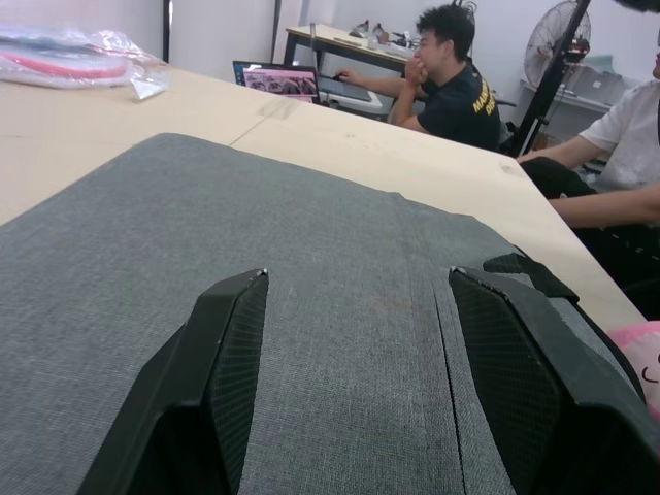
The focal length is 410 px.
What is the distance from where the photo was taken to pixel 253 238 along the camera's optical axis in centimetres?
21.3

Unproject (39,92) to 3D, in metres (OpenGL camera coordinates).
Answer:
(-0.330, 0.179, -0.463)

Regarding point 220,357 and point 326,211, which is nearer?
point 220,357

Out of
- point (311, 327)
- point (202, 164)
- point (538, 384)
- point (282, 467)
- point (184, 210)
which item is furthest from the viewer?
point (202, 164)

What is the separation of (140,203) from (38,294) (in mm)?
84

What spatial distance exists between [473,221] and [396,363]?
18.7 centimetres

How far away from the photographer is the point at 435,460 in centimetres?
11.8

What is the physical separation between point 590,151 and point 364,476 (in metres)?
1.322

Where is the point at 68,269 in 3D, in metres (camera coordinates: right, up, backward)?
(-0.104, -0.009, -0.163)

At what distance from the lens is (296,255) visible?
20.2 centimetres

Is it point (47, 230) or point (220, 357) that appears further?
point (47, 230)

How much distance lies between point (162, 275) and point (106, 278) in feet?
0.068

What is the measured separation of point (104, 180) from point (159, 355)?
0.681 ft

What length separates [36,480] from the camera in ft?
0.321

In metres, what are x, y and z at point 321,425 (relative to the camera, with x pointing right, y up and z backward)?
(-0.002, -0.053, -0.121)

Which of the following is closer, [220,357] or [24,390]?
[220,357]

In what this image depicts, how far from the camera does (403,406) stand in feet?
0.434

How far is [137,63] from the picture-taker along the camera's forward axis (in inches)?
24.94

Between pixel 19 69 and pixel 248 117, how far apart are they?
0.886 ft

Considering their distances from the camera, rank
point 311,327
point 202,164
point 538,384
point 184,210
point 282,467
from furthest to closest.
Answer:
point 202,164 → point 184,210 → point 311,327 → point 282,467 → point 538,384

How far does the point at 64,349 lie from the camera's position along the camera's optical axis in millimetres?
130

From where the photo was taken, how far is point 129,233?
0.633ft

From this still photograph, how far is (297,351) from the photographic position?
146 mm
